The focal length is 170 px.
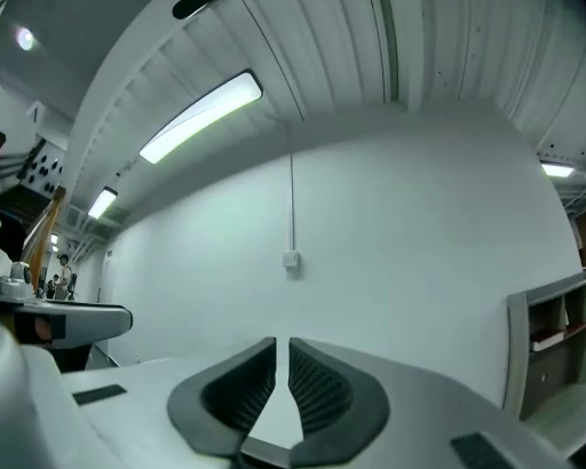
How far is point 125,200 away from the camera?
232.8 centimetres

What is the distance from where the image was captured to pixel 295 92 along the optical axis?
4.110 ft

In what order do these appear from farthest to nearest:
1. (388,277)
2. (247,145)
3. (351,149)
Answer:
(247,145)
(351,149)
(388,277)

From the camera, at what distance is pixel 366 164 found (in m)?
1.06

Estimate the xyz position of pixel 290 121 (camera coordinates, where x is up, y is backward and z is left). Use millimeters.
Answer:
(1073, -1515, 15)

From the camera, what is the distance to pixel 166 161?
179.4 cm

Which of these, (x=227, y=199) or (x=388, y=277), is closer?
(x=388, y=277)

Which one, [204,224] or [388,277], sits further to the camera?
[204,224]

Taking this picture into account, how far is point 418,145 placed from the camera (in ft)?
3.21

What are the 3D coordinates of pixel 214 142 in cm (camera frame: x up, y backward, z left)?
(100.8, -166.1, 82.2)

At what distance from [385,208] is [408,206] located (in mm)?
128

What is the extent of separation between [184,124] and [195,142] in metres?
0.67

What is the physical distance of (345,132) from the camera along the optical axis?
1.24 m

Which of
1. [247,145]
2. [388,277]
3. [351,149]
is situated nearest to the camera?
[388,277]

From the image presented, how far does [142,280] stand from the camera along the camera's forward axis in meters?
1.57

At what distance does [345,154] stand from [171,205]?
2003mm

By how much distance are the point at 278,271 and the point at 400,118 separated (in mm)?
1455

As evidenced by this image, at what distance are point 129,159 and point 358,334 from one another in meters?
2.94

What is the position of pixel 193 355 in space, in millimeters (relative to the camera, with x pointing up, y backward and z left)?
(-873, -966, 719)

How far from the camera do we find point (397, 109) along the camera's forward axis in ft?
3.83

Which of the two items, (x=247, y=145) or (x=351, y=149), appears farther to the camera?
(x=247, y=145)

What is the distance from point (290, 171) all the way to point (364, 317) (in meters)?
1.08

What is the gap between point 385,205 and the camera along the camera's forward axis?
915 millimetres
